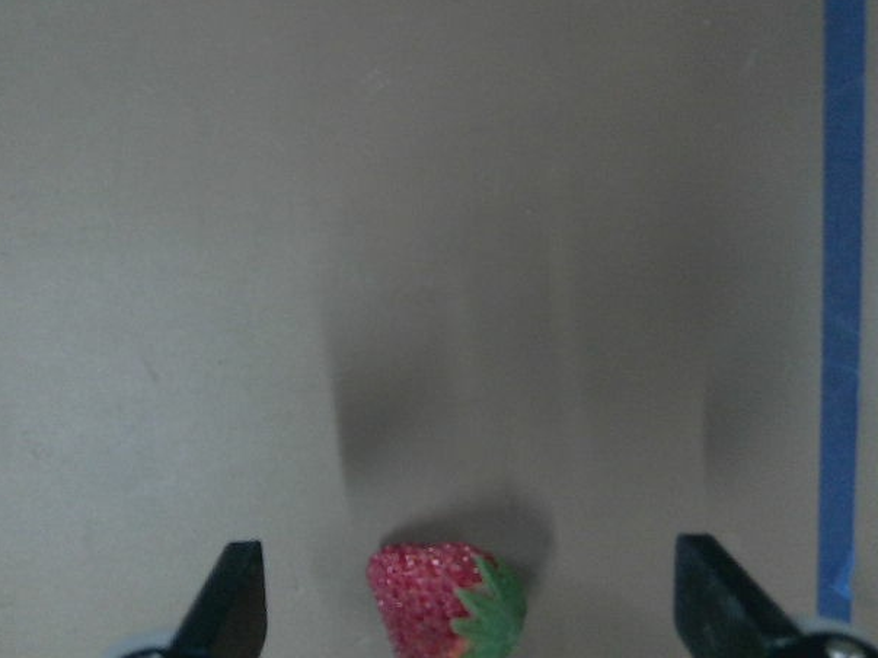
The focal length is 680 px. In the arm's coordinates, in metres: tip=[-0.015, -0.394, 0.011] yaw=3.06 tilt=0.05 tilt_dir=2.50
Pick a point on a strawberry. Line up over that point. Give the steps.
Strawberry: pixel (452, 603)
Going straight down, the gripper lands at: (463, 547)
Offset right in the picture ≈ -0.004 m
Offset up in the picture ≈ -0.009 m
Picture right, in the arm's axes = (cos(yaw), sin(yaw)) = (cos(3.06), sin(3.06)) = (-0.997, 0.082)
Picture up, in the arm's axes = (-sin(yaw), cos(yaw)) = (-0.082, -0.997)
Move = offset right * picture right + offset up * picture up = -0.004 * (-0.997, 0.082) + (-0.009) * (-0.082, -0.997) = (0.005, 0.009) m
Goal = tip + move = (-0.015, -0.394) + (0.005, 0.009) = (-0.010, -0.385) m
Length of the move = sqrt(0.005^2 + 0.009^2) = 0.010 m
Already lined up (within 0.02 m)? 0.010 < 0.02, so yes
